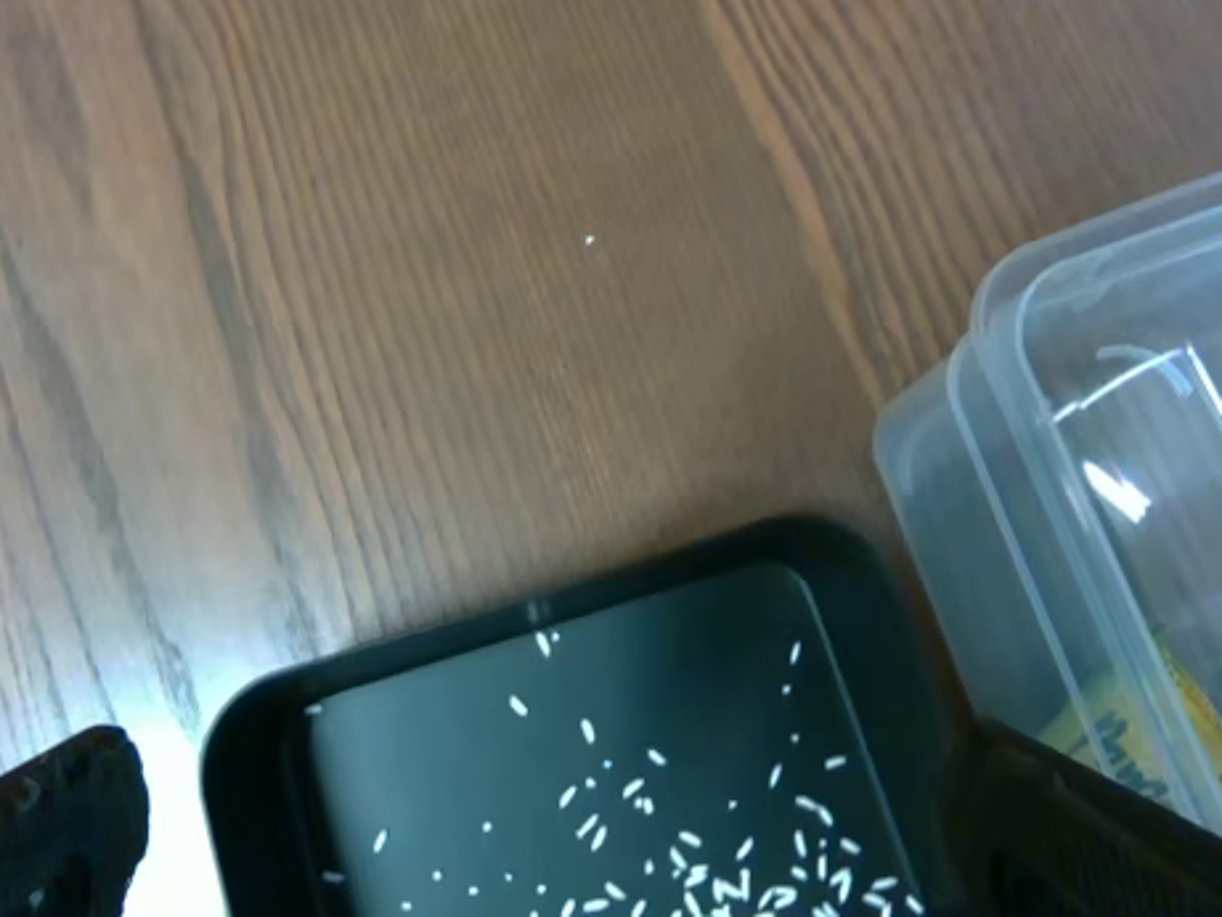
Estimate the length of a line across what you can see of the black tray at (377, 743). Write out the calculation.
Real span ≈ 20.6 cm
Opposite edges: (212, 733), (955, 726)
Span in pixels = √((955 - 212)² + (733 - 726)²) = 743 px
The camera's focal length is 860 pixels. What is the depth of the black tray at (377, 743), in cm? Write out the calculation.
Depth = focal length × real span / span in pixels = 860 × 20.6 / 743 = 23.8 cm
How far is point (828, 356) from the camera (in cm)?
28.1
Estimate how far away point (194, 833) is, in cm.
25.3
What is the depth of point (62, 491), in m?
0.27
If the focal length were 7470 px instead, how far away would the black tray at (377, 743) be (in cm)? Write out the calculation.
Depth = focal length × real span / span in pixels = 7470 × 20.6 / 743 = 207.1 cm
